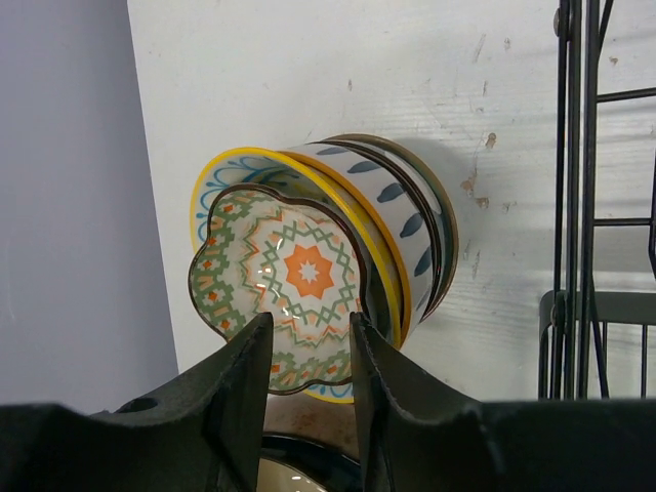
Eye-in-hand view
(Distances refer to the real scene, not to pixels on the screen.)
Point (633, 217) and point (7, 282): distance?
They're about 44cm apart.
How far away from the viewer does point (7, 282) sit?
Close to 32cm.
Point (302, 377) is less than 11cm from camera, true?
No.
Please tell me the depth of point (328, 463) as seen from the camera.
21cm, roughly.
Does point (398, 123) appear deeper in the image than point (129, 92)?
No.
